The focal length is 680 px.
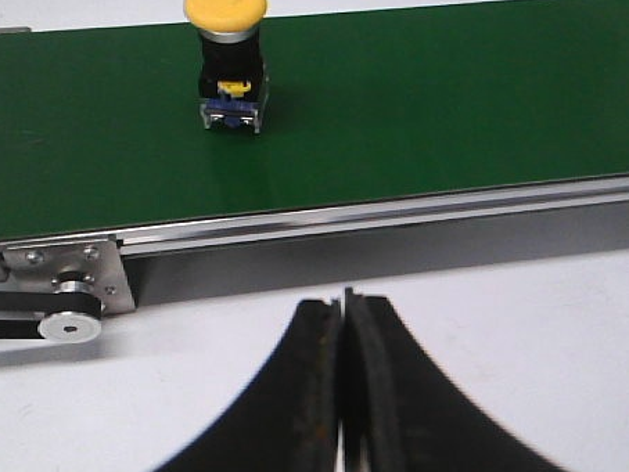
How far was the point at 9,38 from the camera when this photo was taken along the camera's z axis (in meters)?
0.394

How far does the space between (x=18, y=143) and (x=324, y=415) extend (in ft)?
1.026

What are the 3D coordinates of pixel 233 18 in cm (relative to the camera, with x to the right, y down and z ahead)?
(-3.6, -9.5, 29.3)

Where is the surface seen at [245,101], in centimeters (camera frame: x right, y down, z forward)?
(-3.4, -6.7, 33.4)

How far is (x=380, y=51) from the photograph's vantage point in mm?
393

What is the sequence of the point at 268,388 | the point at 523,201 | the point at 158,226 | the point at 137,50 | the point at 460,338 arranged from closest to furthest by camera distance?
the point at 268,388, the point at 158,226, the point at 523,201, the point at 460,338, the point at 137,50

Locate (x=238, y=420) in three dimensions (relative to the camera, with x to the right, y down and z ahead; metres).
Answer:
(-0.009, 0.021, 0.080)

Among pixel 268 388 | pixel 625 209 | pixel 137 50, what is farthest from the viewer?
pixel 625 209

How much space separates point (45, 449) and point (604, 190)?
0.300 meters

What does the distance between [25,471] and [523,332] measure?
0.830 ft

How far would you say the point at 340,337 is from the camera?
0.362 feet

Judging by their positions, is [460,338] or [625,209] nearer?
[460,338]

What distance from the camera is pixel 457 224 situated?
41.0cm

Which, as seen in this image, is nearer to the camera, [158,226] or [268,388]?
[268,388]

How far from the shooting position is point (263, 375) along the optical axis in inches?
3.64

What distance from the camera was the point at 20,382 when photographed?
13.77 inches

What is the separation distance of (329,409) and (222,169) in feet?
0.865

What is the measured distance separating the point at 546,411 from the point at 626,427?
0.128 ft

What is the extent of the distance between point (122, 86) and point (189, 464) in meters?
0.333

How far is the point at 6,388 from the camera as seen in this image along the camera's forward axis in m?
0.348

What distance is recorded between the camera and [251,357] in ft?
1.178

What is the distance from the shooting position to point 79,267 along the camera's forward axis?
332 millimetres
